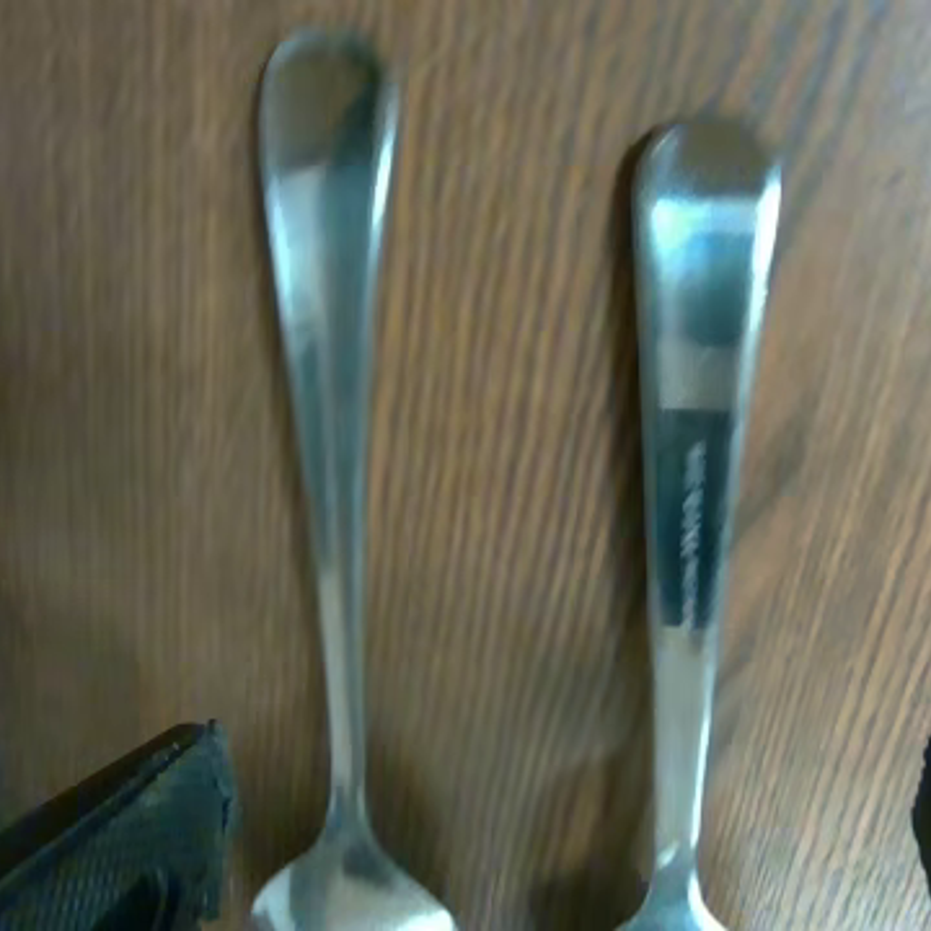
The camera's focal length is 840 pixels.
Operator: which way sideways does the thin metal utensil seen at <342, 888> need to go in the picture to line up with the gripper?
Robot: right
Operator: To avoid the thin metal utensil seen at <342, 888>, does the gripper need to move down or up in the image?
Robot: up
